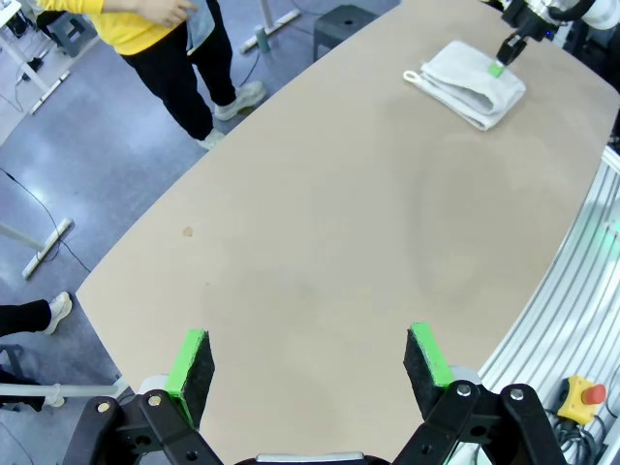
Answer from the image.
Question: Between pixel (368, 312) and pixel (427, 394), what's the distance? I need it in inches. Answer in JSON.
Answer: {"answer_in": 15.9}

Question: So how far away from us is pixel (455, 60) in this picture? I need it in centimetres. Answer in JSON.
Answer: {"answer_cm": 62.3}

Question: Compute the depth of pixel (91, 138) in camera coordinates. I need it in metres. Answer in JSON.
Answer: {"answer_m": 1.944}

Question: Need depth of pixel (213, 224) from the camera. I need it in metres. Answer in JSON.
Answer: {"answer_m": 0.585}

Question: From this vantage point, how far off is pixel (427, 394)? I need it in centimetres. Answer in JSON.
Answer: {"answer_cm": 10.5}

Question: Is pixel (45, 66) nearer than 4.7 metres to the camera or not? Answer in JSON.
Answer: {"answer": true}

